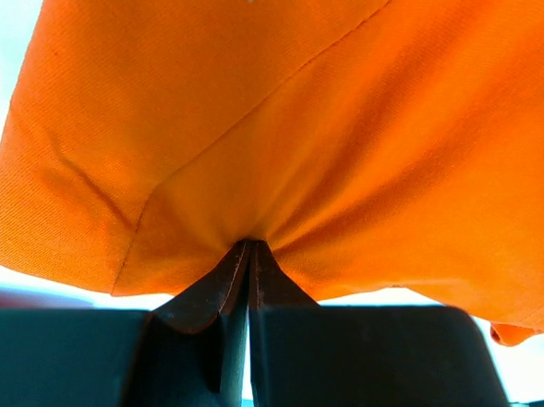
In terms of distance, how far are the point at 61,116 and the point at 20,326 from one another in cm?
7.7

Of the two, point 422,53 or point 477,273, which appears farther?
point 477,273

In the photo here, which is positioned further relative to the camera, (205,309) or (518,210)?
(518,210)

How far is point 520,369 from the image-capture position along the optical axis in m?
0.302

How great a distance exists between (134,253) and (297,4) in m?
0.096

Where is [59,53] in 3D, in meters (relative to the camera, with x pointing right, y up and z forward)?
(-0.050, 0.036, 0.084)

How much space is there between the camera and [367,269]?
153mm

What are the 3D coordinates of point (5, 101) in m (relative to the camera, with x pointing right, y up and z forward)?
(-0.073, 0.028, 0.096)

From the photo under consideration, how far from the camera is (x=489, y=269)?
0.161 m

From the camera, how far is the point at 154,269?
13.4 centimetres

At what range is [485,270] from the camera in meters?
0.162

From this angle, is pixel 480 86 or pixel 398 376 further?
pixel 480 86

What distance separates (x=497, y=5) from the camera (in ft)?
0.320

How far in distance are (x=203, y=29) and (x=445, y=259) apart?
0.132 m

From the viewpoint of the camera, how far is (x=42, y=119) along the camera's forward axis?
0.093 m

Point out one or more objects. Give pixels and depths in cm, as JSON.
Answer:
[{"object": "cloth", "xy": [278, 136], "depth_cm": 11.1}]

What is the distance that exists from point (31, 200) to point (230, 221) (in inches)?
2.44

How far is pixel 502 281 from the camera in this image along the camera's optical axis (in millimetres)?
167
